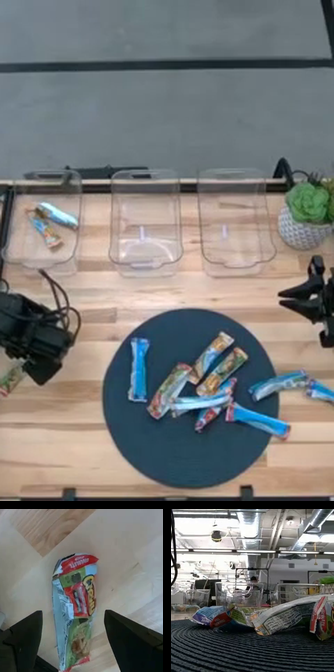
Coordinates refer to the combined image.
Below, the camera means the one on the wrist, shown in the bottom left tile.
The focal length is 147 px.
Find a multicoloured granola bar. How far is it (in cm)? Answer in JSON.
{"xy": [74, 609], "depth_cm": 11.8}
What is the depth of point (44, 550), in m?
0.117
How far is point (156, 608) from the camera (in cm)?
13.8
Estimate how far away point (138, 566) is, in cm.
11.8
